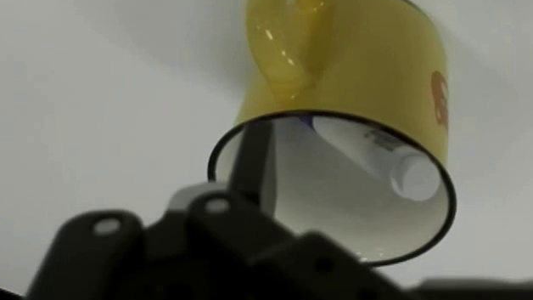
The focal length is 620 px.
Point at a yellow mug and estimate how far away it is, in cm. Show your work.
Position in the image: (346, 90)
Endpoints: (246, 91), (446, 137)
Size in pixels = √((446 − 246)² + (137 − 91)²) = 205 px
Physical size ≈ 7.7 cm
Distance from the camera = focal length × physical size / size in pixels = 620 × 7.7 / 205 = 23.3 cm
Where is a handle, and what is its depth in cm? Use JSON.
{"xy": [286, 36], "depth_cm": 21.7}
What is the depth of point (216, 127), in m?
0.358
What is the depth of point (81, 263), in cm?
9.8
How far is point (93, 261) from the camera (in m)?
0.098
